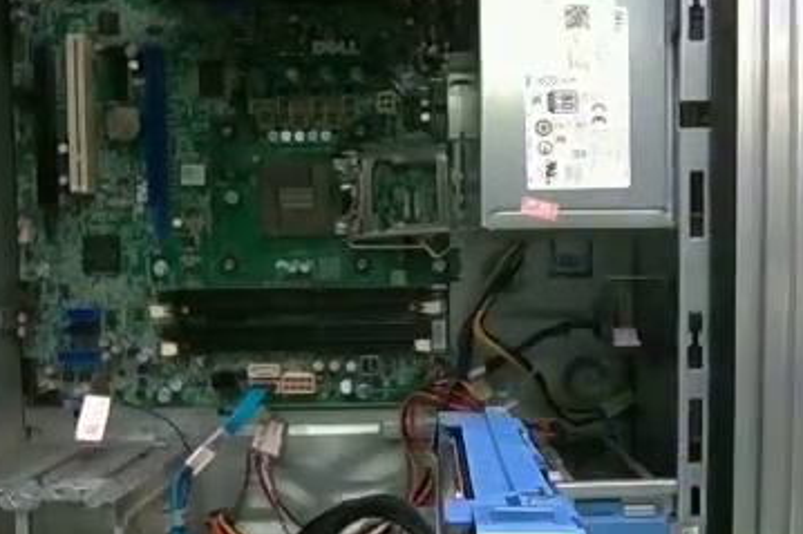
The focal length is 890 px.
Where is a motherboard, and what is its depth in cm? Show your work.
Location: (242, 186)
Endpoints: (19, 192), (462, 185)
Span in the image = √((462 - 19)² + (192 - 185)²) = 443 px
Real span ≈ 24.7 cm
Depth = focal length · real span / span in the image = 890 · 24.7 / 443 = 49.6 cm
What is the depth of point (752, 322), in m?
0.524
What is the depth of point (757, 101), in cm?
51.8
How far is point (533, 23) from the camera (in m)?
0.357
